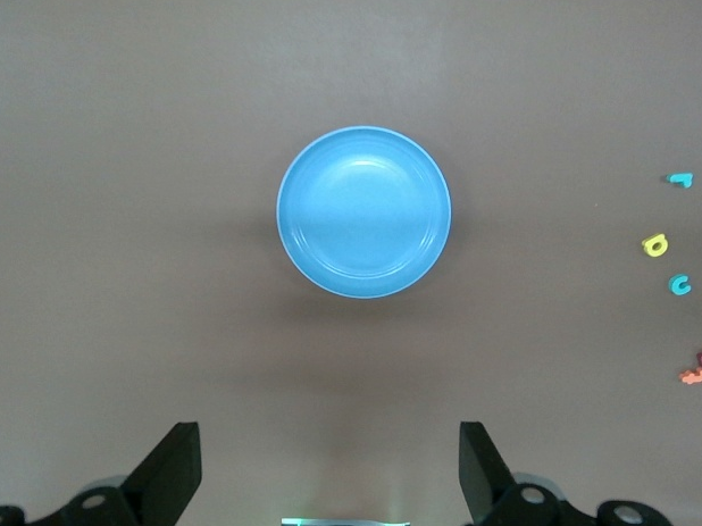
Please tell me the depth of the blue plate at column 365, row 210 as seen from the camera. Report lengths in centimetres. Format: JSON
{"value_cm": 51.4}
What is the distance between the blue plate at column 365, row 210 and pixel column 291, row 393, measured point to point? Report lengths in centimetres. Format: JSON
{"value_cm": 26.7}
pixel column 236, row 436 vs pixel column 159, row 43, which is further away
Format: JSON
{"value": "pixel column 236, row 436"}
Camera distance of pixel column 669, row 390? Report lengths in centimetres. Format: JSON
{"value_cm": 58.2}
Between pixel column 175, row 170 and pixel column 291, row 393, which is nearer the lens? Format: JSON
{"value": "pixel column 175, row 170"}
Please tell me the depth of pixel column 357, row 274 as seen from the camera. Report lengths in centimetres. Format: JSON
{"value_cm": 53.2}
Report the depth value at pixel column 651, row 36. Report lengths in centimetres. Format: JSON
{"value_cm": 46.2}
